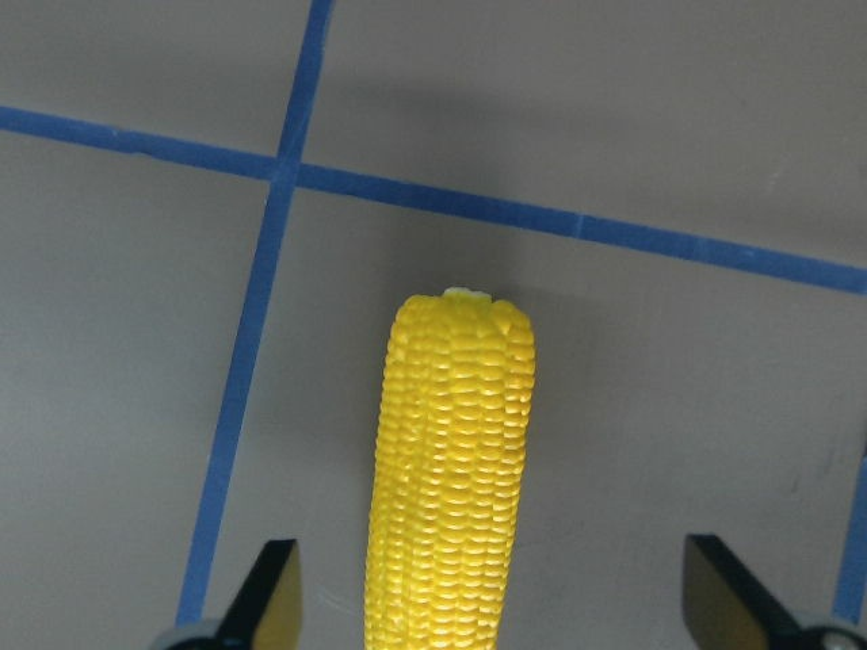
What tool-frame translation puts the tip on the corn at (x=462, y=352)?
(a) 0 cm left / 5 cm up / 4 cm forward
(b) 0 cm left / 5 cm down / 4 cm forward
a
